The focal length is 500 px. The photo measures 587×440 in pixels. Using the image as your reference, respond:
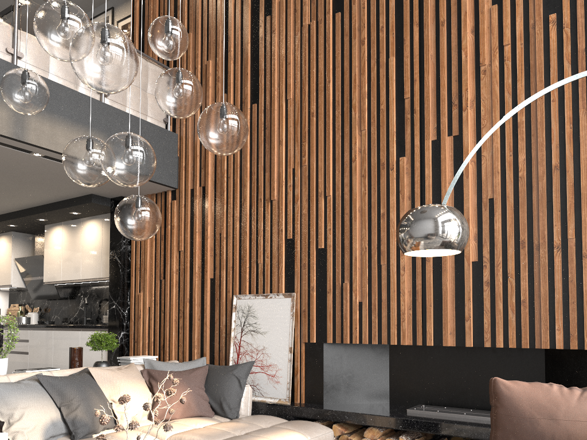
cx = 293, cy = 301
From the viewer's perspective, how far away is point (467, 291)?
3714 mm

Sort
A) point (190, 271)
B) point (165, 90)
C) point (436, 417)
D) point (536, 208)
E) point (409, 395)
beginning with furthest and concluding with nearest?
point (190, 271)
point (409, 395)
point (436, 417)
point (536, 208)
point (165, 90)

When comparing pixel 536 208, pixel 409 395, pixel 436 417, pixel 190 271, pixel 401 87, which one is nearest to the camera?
pixel 536 208

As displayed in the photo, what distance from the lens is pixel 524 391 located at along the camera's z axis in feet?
8.41

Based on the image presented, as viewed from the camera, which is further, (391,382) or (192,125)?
(192,125)

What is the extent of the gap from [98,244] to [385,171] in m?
3.91

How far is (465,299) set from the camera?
372 cm

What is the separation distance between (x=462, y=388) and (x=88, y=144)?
334 cm

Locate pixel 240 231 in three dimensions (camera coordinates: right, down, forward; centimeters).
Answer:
(-53, -70, 499)

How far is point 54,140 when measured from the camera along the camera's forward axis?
14.1ft

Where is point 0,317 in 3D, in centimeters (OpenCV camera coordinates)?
(-225, 12, 385)

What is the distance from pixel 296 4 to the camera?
15.4 feet

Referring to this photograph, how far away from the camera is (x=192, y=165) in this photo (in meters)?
5.38

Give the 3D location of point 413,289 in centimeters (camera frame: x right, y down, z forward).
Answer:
(95, -10, 398)

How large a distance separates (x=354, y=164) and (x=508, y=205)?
4.32 ft

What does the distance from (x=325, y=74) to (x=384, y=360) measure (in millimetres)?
2634

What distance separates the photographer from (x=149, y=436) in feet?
11.6

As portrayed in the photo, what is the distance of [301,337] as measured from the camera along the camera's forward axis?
4.53 meters

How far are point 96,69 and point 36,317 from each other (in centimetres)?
683

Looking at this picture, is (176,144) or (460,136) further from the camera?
(176,144)

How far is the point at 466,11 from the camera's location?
380cm

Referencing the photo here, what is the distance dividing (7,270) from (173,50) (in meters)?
6.70

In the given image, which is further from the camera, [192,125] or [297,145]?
[192,125]
